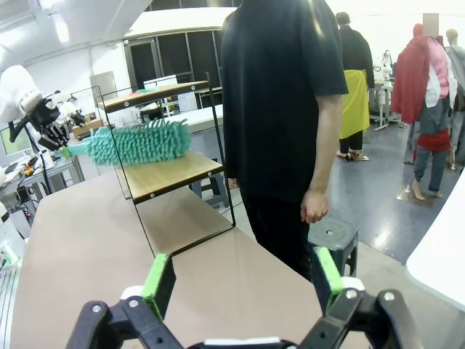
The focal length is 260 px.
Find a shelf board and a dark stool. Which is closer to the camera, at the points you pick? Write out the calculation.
Shelf board: at (150, 181), depth ≈ 54.6 cm
Dark stool: at (333, 234), depth ≈ 116.3 cm
Compare the depths: 54.6 < 116.3
Closer to the camera: shelf board
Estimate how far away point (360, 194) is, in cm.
211.4
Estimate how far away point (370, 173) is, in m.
2.44
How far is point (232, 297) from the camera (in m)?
0.43
